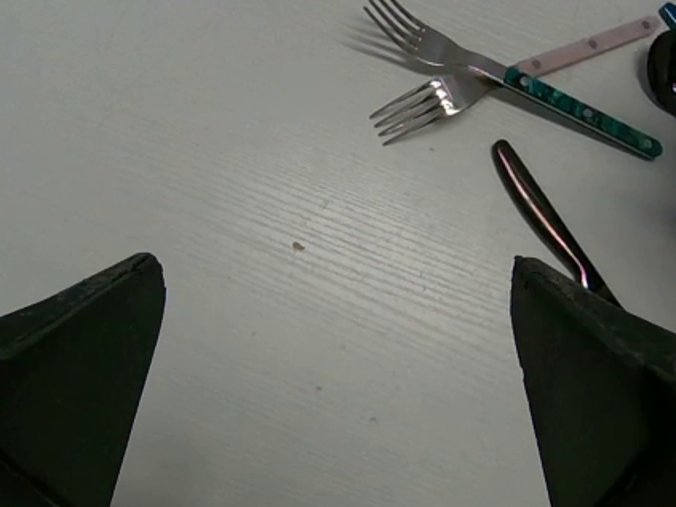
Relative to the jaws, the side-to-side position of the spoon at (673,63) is 210 mm to the right.
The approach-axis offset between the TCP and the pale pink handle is 260 mm.
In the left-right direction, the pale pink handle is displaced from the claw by 158 mm to the right.
